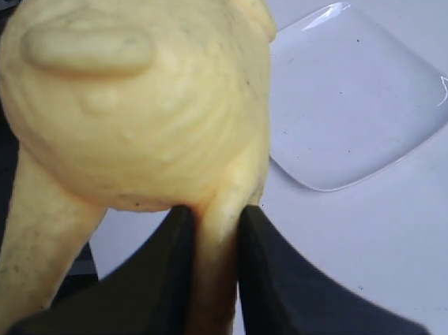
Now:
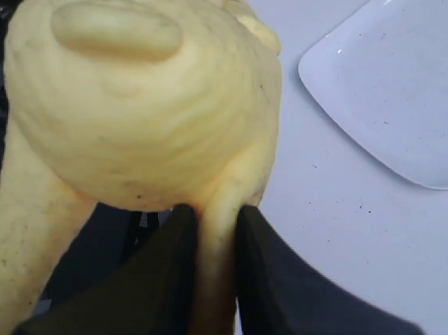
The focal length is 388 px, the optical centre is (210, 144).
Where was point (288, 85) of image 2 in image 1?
hidden
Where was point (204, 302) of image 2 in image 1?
moved
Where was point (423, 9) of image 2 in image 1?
[326, 45]
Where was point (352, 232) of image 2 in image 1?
hidden
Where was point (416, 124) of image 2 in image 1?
[309, 137]
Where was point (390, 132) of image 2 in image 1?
[288, 140]
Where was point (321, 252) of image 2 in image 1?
hidden
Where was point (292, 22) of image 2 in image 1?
hidden
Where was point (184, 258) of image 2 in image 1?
on the gripper
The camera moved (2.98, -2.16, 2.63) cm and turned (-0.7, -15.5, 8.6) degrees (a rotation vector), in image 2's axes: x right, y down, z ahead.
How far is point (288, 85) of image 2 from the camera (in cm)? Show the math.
Match in image 1: hidden, so can't triangulate
Estimated depth ≈ 49.1 cm
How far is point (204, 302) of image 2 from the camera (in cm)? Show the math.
Match in image 1: it moved, so can't triangulate
Estimated depth ≈ 10.5 cm
